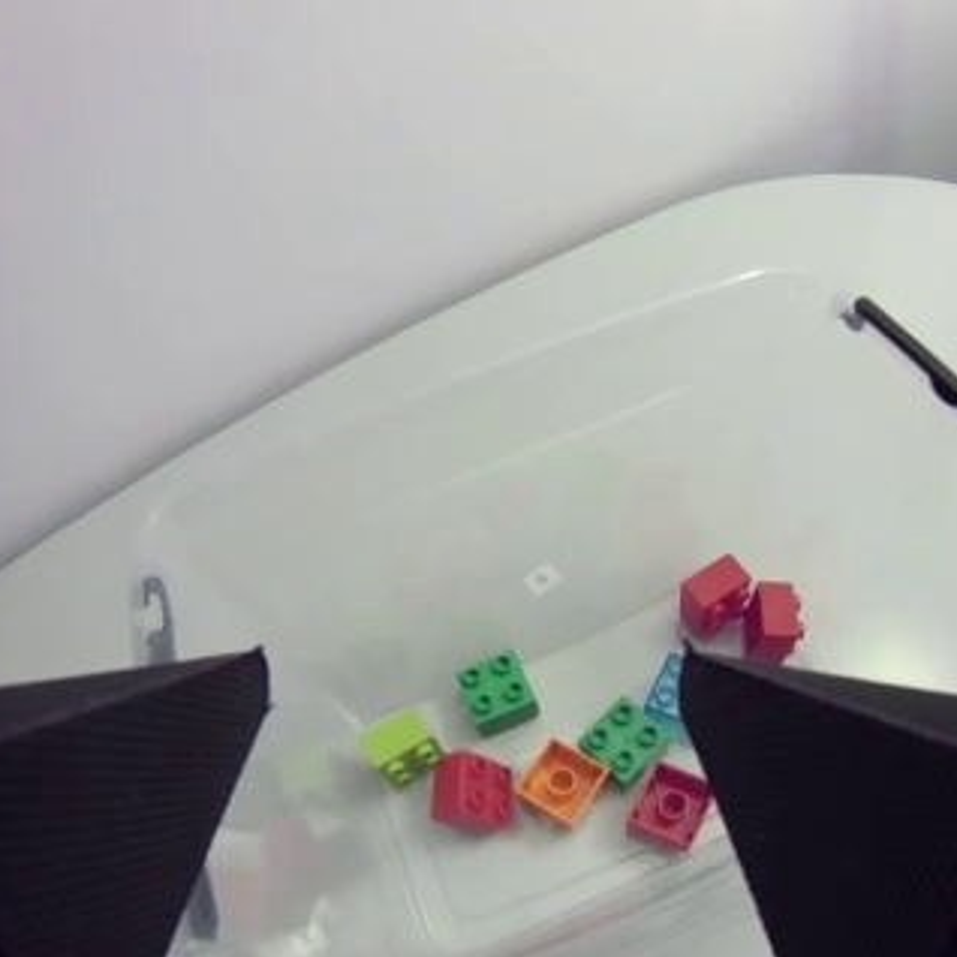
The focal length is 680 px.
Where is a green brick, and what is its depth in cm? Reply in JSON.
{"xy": [495, 693], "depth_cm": 31.8}
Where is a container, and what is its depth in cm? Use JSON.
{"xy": [470, 522], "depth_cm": 27.3}
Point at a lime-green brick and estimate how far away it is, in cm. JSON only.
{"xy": [395, 741], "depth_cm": 29.8}
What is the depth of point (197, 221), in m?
0.418
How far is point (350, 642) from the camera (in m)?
0.292
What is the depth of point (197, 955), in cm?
12.6
